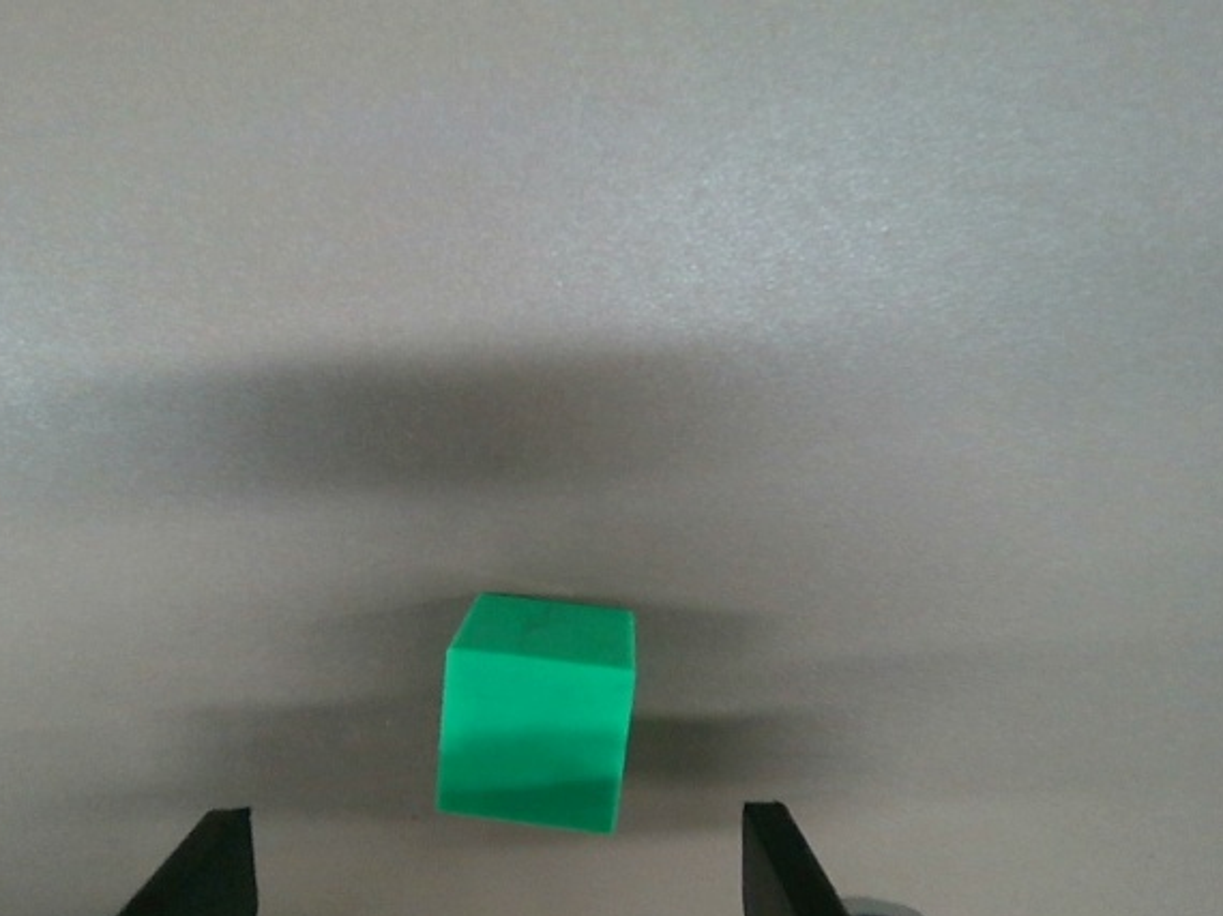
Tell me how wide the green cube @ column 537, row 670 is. 3.4 cm
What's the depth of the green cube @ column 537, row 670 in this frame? 15.1 cm
